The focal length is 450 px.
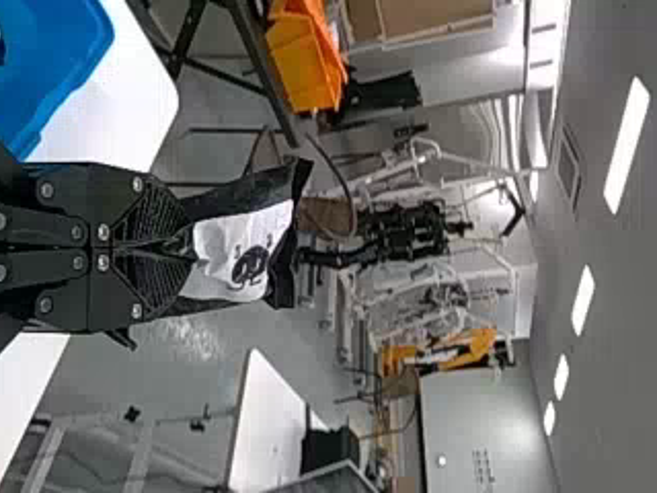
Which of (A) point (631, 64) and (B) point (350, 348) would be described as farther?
(B) point (350, 348)

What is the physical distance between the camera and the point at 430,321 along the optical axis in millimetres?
4977

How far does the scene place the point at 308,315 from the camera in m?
3.759

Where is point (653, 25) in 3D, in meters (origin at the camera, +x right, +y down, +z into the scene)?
(2.340, -1.590, 3.159)

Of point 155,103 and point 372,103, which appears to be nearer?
point 155,103

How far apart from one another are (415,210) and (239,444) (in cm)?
245.1

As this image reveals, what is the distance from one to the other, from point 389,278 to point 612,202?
2399mm

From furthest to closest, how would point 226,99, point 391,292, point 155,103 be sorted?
point 391,292, point 226,99, point 155,103

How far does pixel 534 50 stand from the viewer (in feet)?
14.337

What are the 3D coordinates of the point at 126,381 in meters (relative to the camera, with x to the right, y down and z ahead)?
(-0.761, 0.507, 1.674)

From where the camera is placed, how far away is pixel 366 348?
17.878ft

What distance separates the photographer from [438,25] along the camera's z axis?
3.626 meters

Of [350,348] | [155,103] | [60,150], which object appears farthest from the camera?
[350,348]

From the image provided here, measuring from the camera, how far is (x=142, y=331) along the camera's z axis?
5.895ft

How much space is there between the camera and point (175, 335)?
6.549 ft

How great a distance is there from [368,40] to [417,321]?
288.0 centimetres

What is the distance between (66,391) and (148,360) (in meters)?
0.403

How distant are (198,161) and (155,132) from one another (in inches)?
69.16

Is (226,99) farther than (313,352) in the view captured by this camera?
No

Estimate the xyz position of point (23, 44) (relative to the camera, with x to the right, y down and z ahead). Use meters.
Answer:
(-0.329, -0.219, 0.478)

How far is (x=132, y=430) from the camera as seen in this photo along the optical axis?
1430mm

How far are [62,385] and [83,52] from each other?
126.2 cm

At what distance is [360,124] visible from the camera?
5166mm
